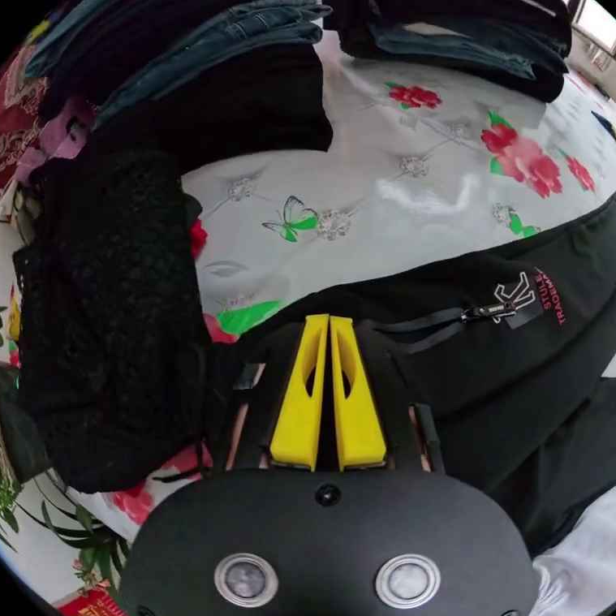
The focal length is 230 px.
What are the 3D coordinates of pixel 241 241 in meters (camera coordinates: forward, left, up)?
(0.225, 0.069, 0.068)

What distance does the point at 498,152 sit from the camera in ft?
0.65

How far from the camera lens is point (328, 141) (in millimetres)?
228

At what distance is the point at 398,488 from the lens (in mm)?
42

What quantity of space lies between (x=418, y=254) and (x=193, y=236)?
0.727 ft

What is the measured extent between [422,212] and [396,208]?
1.07 inches

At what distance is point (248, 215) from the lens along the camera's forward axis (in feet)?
0.76

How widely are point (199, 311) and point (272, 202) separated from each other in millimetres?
134

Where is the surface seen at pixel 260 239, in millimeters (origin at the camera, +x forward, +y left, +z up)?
(221, 48, 69)

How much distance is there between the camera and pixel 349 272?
199mm

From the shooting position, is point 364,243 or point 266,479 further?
point 364,243

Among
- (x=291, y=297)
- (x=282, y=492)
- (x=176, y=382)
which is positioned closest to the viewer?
(x=282, y=492)

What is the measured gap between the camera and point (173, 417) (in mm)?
154

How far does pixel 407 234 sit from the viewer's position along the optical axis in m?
0.20

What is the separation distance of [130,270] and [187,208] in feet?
0.28

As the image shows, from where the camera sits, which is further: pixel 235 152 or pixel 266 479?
pixel 235 152

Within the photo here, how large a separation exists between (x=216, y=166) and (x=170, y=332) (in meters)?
0.23

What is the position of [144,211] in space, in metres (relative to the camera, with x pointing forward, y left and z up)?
(0.155, 0.139, 0.081)

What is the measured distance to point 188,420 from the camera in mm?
161

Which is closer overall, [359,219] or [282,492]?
[282,492]

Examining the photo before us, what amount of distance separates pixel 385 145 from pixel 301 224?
0.15 metres

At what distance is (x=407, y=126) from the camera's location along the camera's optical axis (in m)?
0.23

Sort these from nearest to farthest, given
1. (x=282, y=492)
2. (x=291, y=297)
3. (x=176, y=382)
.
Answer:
(x=282, y=492), (x=176, y=382), (x=291, y=297)
